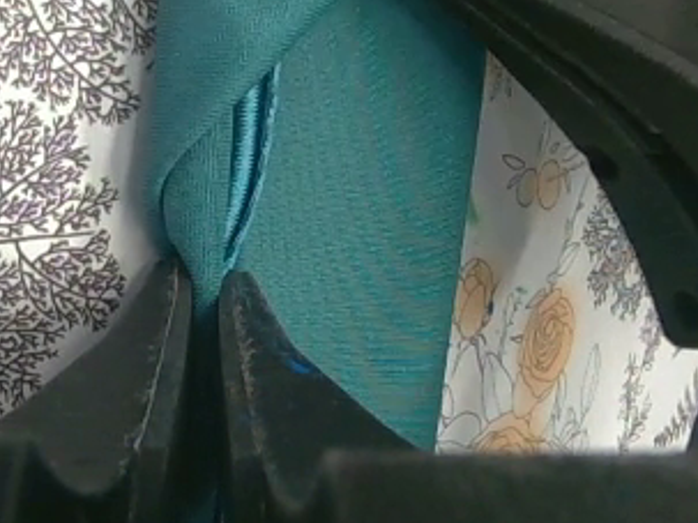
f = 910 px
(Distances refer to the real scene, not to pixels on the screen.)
[request] need distance the spot at pixel x=549, y=291 to the spot at pixel x=192, y=47
Tell me briefly.
[reply] Somewhere around 0.144 m.
[request] need distance the spot at pixel x=74, y=247 to the spot at pixel x=298, y=167
Tell me briefly.
[reply] Somewhere around 0.041 m.
[request] need distance the spot at pixel x=406, y=374 to the spot at pixel x=330, y=12
Tell me briefly.
[reply] Somewhere around 0.073 m.
